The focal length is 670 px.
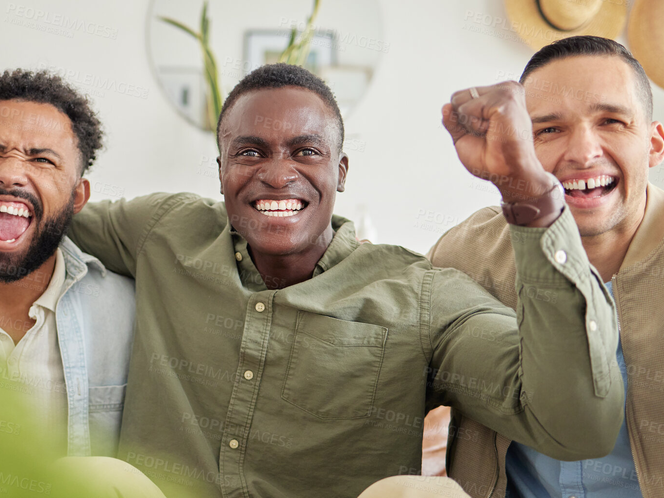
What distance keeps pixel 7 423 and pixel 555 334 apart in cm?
81

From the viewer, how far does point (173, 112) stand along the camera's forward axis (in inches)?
115

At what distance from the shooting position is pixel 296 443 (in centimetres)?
118

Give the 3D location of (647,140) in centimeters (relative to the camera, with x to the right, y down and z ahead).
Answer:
(57, -20, 126)

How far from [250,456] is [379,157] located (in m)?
1.96

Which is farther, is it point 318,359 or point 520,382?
point 318,359

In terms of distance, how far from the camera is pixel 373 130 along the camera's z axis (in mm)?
2958

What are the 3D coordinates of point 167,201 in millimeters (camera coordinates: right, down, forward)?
(-359, -104, 1440)

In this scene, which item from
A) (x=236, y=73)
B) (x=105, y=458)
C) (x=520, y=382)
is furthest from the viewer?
(x=236, y=73)

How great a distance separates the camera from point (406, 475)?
792 millimetres

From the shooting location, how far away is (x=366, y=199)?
2964 millimetres

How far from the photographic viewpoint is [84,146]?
1433 millimetres

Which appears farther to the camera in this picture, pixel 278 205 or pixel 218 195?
pixel 218 195

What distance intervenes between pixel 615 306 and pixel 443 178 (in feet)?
6.26

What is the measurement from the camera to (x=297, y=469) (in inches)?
46.5

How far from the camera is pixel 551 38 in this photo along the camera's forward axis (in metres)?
2.92

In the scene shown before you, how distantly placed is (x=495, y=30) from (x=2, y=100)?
7.30ft

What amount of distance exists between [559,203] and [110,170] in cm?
242

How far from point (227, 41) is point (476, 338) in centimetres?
221

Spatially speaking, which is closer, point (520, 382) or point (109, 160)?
point (520, 382)

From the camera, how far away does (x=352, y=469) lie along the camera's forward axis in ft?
3.89

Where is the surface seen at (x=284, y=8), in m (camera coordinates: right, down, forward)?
(-0.21, -1.05, 2.91)

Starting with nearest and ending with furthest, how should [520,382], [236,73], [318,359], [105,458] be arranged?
[105,458] → [520,382] → [318,359] → [236,73]
